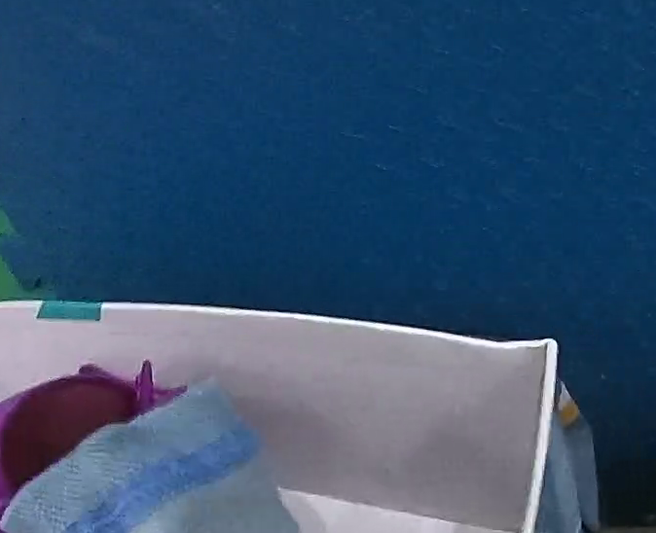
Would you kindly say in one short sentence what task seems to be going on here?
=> Items seem to be being placed into or taken out of an open container.
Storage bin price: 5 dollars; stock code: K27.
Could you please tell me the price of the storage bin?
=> The storage bin costs 5 dollars.
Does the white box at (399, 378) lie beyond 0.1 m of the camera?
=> yes
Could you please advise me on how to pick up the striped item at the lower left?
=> Pinch a loose fold of it gently and lift it straight up.
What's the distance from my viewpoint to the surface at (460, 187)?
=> 0.285 m
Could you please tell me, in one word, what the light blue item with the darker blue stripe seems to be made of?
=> Fabric
